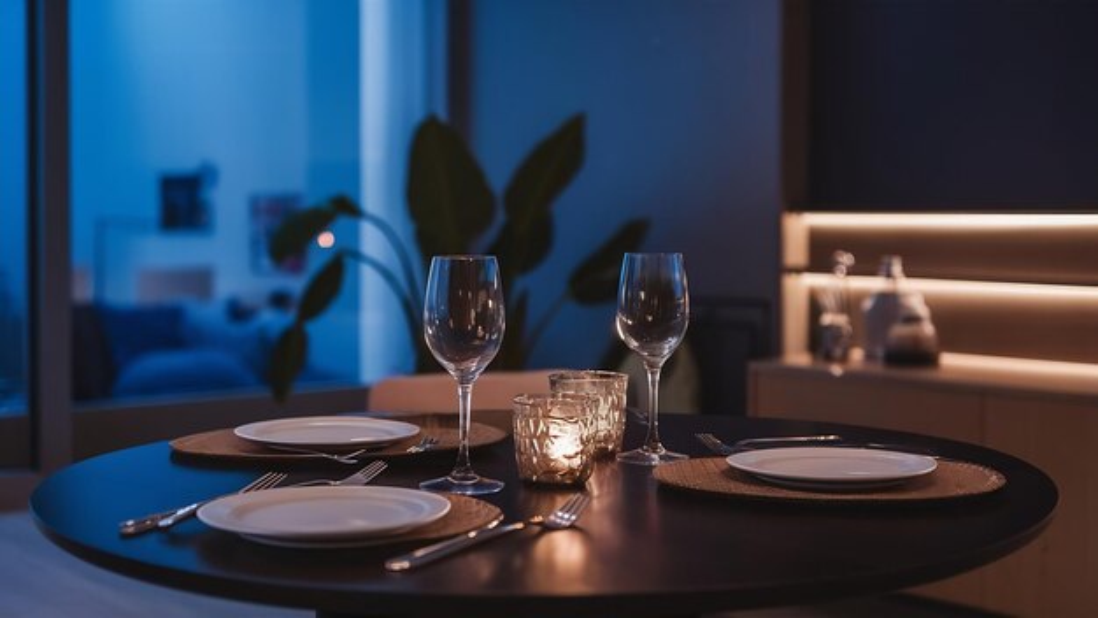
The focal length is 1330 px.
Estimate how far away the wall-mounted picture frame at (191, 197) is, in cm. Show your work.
Edge pixels: (203, 163), (203, 231)
Real size ≈ 23.4 cm
Size in the image = 231 - 163 = 68 px
Distance from the camera = focal length × real size / size in the image = 1330 × 23.4 / 68 = 457.7 cm
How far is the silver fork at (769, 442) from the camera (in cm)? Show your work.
Edge pixels: (697, 439), (840, 441)
Real size ≈ 17.4 cm
Size in the image = √((840 - 697)² + (441 - 439)²) = 143 px
Distance from the camera = focal length × real size / size in the image = 1330 × 17.4 / 143 = 161.8 cm
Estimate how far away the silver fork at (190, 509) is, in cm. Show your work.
Edge pixels: (118, 533), (287, 476)
Real size ≈ 15.8 cm
Size in the image = √((287 - 118)² + (533 - 476)²) = 178 px
Distance from the camera = focal length × real size / size in the image = 1330 × 15.8 / 178 = 118.1 cm
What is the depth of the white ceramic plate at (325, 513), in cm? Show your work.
Edge pixels: (196, 513), (447, 513)
Real size ≈ 22.0 cm
Size in the image = 447 - 196 = 251 px
Distance from the camera = focal length × real size / size in the image = 1330 × 22.0 / 251 = 116.6 cm
